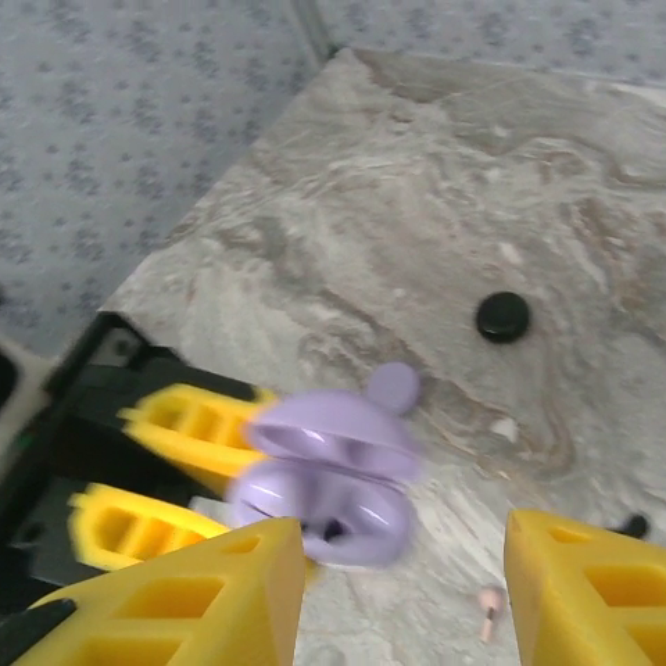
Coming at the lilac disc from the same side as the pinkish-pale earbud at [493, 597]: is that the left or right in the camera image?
Right
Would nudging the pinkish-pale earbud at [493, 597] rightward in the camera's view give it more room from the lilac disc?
Yes
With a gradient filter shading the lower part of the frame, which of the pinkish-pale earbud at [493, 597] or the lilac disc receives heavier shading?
The pinkish-pale earbud
